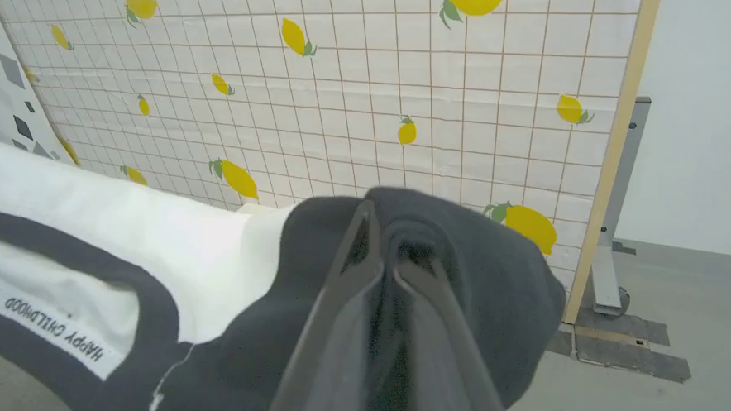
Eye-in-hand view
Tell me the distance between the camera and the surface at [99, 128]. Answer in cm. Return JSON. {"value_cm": 97}
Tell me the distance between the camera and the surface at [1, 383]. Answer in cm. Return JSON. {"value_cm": 33}
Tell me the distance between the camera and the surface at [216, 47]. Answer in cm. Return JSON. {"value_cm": 69}
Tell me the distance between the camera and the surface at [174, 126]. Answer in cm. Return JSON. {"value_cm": 86}
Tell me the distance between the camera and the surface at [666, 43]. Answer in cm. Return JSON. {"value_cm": 59}
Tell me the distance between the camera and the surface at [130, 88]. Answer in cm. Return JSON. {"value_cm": 84}
